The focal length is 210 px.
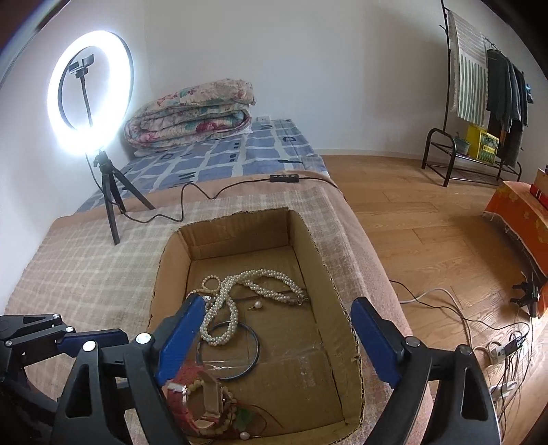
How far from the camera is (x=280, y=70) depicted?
1138mm

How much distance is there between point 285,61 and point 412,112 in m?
1.121

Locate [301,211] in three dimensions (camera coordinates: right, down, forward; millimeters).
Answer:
(48, -49, 388)

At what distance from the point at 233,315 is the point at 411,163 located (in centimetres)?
189.2

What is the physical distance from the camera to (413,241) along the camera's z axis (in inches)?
30.40

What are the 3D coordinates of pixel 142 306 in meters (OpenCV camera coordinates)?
(-0.189, 0.097, 0.245)

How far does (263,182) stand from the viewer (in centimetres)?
49.4

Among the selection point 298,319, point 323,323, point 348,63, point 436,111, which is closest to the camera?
point 323,323

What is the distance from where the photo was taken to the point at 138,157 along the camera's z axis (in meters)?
1.004

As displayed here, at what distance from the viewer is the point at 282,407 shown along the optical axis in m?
0.147

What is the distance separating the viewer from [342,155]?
1.572m

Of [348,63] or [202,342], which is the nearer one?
[202,342]

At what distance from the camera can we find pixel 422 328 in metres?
0.483

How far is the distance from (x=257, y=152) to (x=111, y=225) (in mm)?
565

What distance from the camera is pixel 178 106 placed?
83.3 cm

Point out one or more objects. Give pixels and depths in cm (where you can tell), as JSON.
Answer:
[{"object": "open cardboard box", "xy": [236, 231], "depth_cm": 28.9}, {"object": "single pearl earring", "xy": [258, 304], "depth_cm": 23.7}, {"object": "beaded bracelet", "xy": [202, 394]}, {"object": "thin blue hoop", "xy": [253, 346]}, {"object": "tripod", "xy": [106, 166], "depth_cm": 32.6}, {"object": "clothes rack", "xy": [447, 74]}]

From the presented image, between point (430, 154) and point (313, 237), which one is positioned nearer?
point (313, 237)

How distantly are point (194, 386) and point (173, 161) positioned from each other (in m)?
0.860
